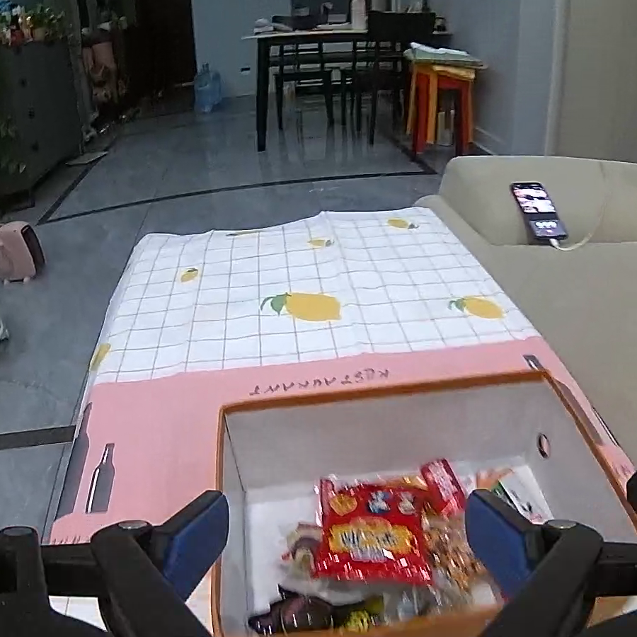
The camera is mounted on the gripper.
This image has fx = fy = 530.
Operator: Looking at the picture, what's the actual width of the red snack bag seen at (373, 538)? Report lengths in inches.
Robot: It measures about 3.2 inches.
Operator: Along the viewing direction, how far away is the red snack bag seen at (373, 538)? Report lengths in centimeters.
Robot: It's about 39.6 centimeters away.
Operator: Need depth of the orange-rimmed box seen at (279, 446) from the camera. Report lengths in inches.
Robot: 18.2 inches from the camera.
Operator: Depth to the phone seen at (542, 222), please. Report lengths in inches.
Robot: Roughly 37.3 inches from the viewpoint.
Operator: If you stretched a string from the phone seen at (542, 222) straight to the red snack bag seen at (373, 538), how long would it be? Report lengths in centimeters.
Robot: approx 78.3 centimeters
